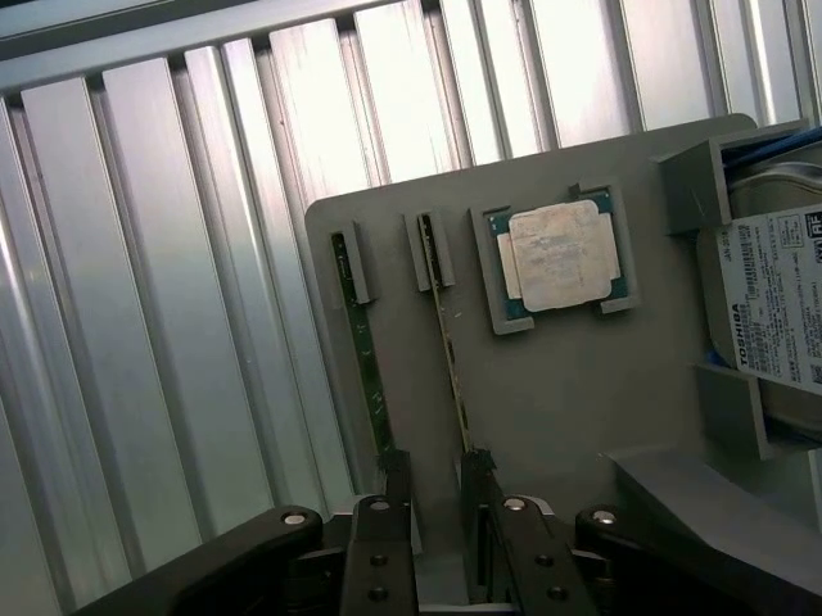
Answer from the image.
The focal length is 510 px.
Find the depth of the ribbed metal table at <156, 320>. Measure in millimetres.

roughly 240 mm

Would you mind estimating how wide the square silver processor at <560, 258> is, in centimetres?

roughly 4.3 cm

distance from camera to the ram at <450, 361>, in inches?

roughly 8.7 in

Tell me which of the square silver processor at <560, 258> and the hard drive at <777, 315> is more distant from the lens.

the square silver processor

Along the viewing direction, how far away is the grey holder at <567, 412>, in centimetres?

roughly 23.2 cm

